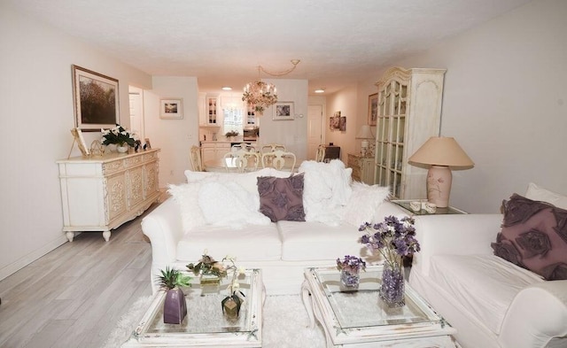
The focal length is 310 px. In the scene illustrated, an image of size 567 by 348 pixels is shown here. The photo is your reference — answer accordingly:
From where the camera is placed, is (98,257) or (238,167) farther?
(238,167)

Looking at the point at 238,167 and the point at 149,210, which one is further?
the point at 149,210

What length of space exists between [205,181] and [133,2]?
166 cm

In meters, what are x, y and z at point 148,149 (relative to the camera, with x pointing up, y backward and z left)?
(0.42, -5.20, 2.26)

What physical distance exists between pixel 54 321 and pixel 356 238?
2232 millimetres

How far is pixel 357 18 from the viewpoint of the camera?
9.89 ft

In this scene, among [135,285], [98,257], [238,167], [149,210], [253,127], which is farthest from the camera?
[253,127]

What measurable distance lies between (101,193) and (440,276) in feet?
11.5

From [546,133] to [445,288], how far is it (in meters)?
1.59

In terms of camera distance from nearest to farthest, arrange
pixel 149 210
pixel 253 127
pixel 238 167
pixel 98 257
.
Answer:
1. pixel 98 257
2. pixel 238 167
3. pixel 149 210
4. pixel 253 127

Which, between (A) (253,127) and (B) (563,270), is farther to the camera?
(A) (253,127)

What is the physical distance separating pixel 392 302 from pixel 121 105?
5.11 m

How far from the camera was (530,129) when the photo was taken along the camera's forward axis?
263cm

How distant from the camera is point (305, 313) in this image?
7.27 ft

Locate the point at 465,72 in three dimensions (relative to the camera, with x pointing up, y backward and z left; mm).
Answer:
(1134, -3459, -2027)

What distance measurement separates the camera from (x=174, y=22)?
3172 millimetres

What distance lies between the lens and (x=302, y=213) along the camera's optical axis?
9.42 feet

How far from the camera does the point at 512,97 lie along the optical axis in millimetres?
2818

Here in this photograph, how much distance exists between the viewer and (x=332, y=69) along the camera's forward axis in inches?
224

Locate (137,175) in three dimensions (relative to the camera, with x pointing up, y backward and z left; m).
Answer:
(-0.03, -4.52, 2.12)

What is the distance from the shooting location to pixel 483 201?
10.5 feet

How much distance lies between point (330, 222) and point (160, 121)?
5.36 meters

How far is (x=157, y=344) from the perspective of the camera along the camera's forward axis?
4.45 feet
